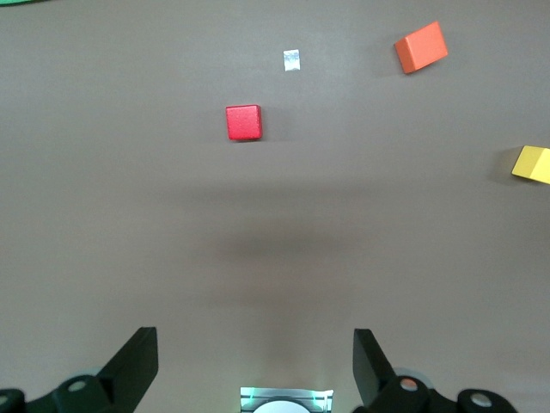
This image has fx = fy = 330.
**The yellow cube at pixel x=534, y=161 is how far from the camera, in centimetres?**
52.1 cm

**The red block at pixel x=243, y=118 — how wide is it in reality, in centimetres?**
5.3 cm

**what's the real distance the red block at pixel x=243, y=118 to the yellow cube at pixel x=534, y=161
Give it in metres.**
0.462 m

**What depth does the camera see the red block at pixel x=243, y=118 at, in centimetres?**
50.7 cm

